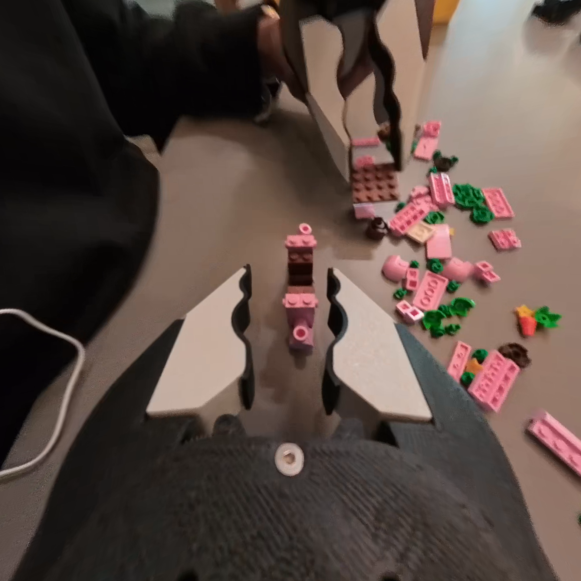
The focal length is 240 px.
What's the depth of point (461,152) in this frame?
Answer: 241 millimetres
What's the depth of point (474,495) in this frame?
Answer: 48 millimetres
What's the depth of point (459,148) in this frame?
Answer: 244 millimetres
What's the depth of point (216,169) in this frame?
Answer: 251 millimetres
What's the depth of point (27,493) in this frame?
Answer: 138 millimetres
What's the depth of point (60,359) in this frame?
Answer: 165 millimetres
